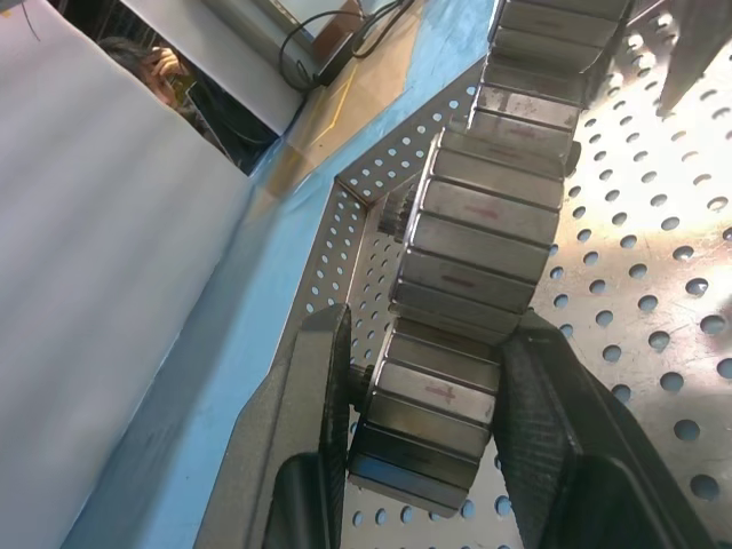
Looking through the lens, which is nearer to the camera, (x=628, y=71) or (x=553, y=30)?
(x=553, y=30)

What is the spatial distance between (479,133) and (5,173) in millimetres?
648

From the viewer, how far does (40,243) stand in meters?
0.541

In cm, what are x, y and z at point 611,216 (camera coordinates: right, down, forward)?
(10.0, -2.6, 18.2)

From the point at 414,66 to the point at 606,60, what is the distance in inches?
19.40

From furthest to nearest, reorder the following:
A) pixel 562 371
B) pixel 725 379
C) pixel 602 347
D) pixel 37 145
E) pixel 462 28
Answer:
pixel 37 145
pixel 462 28
pixel 602 347
pixel 725 379
pixel 562 371

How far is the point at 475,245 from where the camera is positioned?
0.071 m

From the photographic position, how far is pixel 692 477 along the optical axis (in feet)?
0.375

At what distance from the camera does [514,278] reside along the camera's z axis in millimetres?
71

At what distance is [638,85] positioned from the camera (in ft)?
0.700

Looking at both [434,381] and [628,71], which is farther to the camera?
[628,71]

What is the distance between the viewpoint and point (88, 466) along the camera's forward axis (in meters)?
0.507

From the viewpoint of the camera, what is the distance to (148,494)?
1.303 feet

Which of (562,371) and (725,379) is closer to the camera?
(562,371)

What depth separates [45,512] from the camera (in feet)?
1.529

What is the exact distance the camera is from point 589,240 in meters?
0.184

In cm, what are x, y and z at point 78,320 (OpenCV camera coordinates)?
(-35.1, 5.1, 54.6)

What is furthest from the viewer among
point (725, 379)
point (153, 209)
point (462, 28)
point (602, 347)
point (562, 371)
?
point (153, 209)

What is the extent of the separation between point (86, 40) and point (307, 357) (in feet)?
2.679

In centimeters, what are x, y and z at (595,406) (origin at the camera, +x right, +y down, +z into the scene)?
(3.1, 1.7, 6.1)

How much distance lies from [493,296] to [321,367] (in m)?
0.030

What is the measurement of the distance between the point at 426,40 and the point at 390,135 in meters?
0.294

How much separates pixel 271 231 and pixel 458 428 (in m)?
0.543
